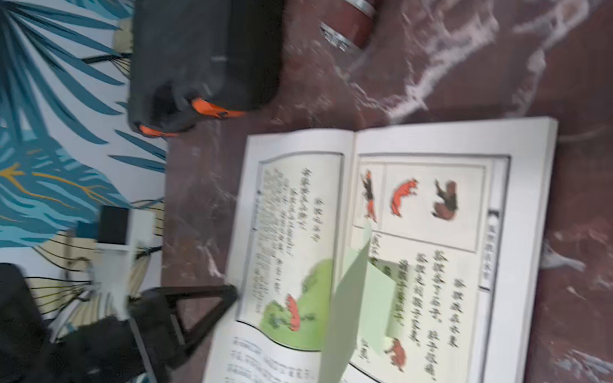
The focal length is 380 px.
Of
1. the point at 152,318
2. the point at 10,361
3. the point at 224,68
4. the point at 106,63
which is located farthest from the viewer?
the point at 106,63

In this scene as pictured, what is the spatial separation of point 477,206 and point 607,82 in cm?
8.7

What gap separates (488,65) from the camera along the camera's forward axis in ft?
0.794

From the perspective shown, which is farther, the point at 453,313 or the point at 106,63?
the point at 106,63

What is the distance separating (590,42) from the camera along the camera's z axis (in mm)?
200

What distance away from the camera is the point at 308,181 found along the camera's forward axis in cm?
33.3

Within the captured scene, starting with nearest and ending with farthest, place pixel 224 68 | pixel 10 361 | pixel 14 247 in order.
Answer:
pixel 10 361, pixel 224 68, pixel 14 247

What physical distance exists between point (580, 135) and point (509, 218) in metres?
0.053

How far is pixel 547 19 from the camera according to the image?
0.713 ft

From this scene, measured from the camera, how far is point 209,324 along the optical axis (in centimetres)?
35.8

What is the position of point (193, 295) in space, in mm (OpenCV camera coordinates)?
(-107, 92, 354)

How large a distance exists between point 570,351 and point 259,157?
12.03 inches

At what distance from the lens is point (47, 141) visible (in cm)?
66.2

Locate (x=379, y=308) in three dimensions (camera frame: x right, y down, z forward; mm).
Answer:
(57, 86, 289)

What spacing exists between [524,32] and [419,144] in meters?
0.087

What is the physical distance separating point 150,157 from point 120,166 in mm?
59

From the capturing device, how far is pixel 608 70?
19.3cm

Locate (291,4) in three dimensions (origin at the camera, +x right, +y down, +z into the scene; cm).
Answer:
(-1.6, -18.5, 42.0)

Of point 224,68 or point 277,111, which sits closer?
point 224,68

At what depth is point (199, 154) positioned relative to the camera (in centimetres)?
59.9

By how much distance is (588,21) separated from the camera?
202 mm

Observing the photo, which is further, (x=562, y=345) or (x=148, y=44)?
(x=148, y=44)

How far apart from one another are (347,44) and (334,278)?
178 mm
